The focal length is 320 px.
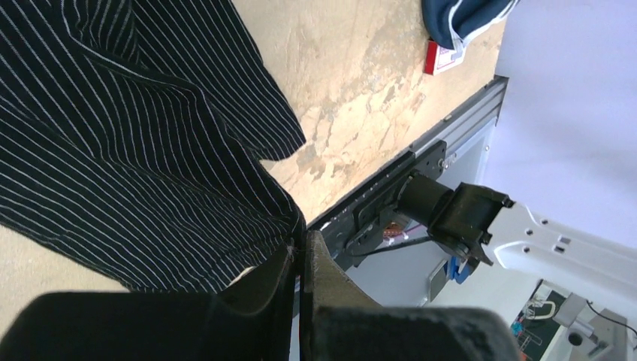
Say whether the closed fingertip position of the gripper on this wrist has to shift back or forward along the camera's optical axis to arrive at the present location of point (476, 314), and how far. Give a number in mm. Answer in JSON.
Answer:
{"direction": "back", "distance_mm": 115}

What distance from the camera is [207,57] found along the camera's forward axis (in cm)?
20.4

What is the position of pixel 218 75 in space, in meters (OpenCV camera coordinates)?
(-0.069, -0.072, 0.214)

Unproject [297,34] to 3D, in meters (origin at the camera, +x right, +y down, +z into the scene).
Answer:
(-0.020, -0.114, 0.248)

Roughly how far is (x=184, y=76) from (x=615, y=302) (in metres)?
0.374

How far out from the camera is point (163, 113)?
0.641 feet

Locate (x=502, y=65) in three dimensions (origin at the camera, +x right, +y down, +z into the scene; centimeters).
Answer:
(31.7, -20.9, 56.7)

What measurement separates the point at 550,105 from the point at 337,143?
0.429 meters

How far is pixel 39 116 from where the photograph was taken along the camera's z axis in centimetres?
16.2

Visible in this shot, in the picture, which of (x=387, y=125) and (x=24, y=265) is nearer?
(x=24, y=265)

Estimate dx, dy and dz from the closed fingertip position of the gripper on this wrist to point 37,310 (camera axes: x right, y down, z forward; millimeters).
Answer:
(-21, -12, -116)

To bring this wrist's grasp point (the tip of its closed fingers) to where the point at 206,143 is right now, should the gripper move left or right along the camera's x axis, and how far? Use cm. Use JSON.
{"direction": "left", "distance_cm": 6.5}

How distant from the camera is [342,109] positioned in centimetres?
32.2

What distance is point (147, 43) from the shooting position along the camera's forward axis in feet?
0.596

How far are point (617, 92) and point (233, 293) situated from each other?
0.609 metres

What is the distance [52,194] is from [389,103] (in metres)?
0.314

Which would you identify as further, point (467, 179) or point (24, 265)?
point (467, 179)

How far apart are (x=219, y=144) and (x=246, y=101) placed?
52 millimetres

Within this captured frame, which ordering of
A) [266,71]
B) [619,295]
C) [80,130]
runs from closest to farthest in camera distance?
[80,130], [266,71], [619,295]

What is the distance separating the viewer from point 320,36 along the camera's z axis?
26.3cm

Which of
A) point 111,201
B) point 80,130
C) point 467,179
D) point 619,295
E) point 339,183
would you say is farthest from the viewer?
point 467,179

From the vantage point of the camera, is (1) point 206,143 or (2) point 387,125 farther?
(2) point 387,125

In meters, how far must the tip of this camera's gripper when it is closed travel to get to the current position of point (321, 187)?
0.208

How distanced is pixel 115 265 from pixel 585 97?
0.642 meters

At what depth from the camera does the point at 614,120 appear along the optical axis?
48.2 cm

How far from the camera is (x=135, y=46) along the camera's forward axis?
178 mm

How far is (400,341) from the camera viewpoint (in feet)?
0.102
